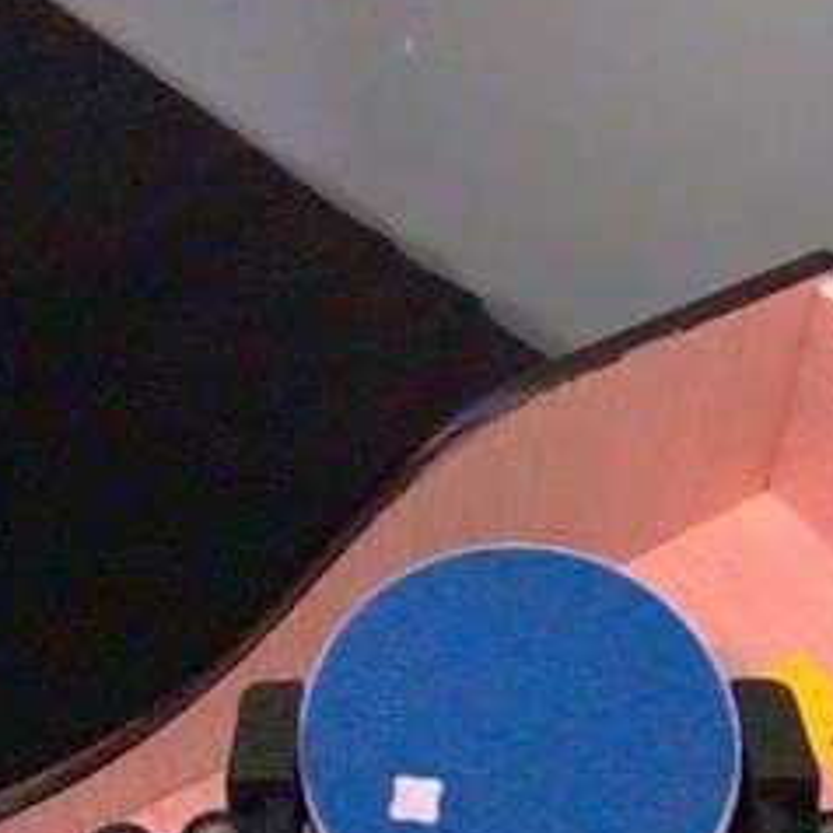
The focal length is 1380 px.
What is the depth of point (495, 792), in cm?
14.0
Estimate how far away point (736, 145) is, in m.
0.354
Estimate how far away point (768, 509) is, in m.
0.279
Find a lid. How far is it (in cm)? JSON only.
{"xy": [523, 743], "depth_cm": 14.3}
